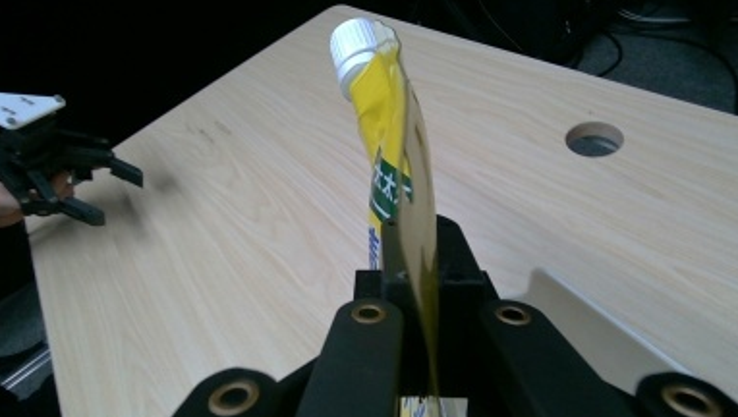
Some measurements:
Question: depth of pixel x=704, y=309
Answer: 27.0 centimeters.

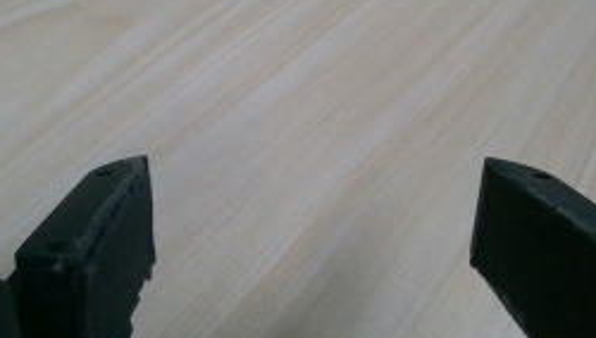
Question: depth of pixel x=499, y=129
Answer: 19.2 centimeters.

